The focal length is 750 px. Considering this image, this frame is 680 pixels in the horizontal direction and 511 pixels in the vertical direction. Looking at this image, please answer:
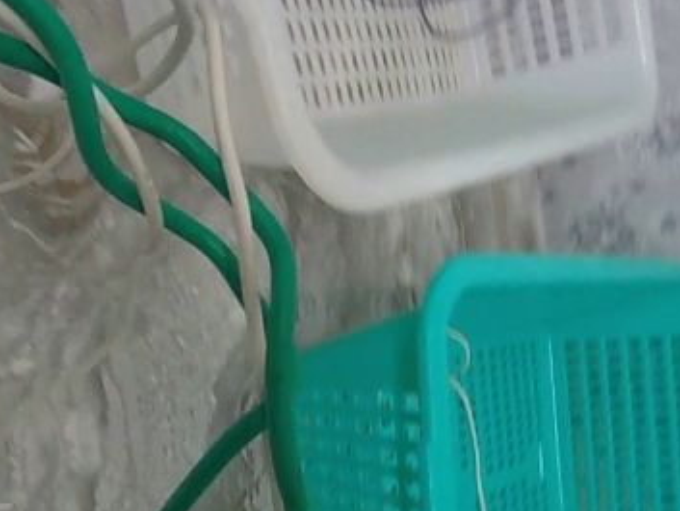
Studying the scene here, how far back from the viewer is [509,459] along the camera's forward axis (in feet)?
1.640

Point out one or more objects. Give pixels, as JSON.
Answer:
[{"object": "thin green squiggly wire", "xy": [29, 62]}]

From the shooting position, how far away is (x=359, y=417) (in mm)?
293

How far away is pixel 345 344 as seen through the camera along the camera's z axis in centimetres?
30.9

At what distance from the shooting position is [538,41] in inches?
19.30

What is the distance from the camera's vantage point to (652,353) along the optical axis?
1.740 ft

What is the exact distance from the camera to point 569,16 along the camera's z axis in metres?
0.482

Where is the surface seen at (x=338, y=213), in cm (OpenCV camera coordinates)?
(-0.2, -2.1, 39.2)

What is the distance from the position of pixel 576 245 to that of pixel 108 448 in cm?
43.2

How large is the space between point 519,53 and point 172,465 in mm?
343

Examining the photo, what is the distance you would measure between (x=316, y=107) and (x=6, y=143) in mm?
166

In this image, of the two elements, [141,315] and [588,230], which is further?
[588,230]

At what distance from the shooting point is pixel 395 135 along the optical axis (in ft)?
1.203

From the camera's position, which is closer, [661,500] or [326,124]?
[326,124]

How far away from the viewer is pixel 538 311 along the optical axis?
0.468 meters

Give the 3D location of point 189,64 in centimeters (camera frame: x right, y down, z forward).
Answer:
(-5.2, -6.5, 25.9)

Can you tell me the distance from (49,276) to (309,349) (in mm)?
124

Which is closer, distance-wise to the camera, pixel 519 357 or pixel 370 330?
pixel 370 330
